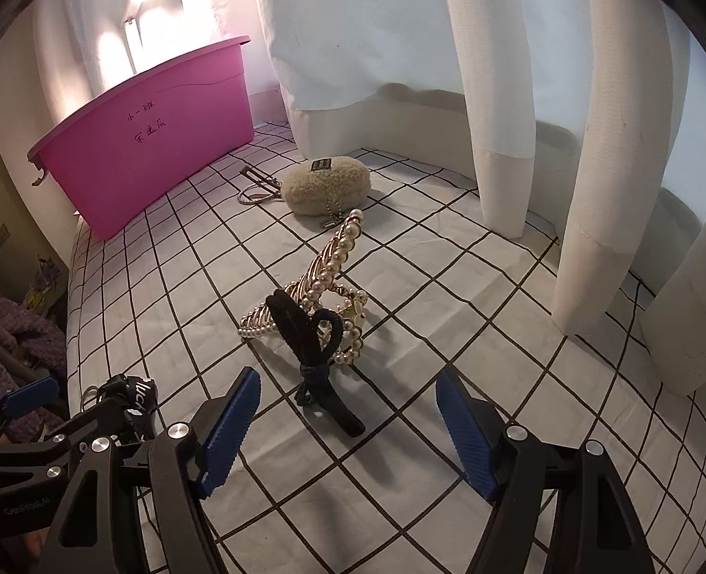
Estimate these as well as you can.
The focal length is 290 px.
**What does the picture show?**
A gripper with blue pads reaches toward a black bow and pearl-beaded accessory on a white cloth with black grid lines, with a fuzzy beige pouch, a pink bin and white curtains behind.

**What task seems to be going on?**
Picking up hair accessories with a gripper.

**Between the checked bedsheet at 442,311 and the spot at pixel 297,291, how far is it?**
8.8 centimeters.

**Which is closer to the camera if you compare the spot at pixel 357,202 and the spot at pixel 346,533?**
The spot at pixel 346,533.

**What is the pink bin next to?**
The pink bin is next to the white curtains, on the checked cloth.

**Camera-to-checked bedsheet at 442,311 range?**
17.2 centimeters.

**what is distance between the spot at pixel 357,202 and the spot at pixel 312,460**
19.4 centimeters.

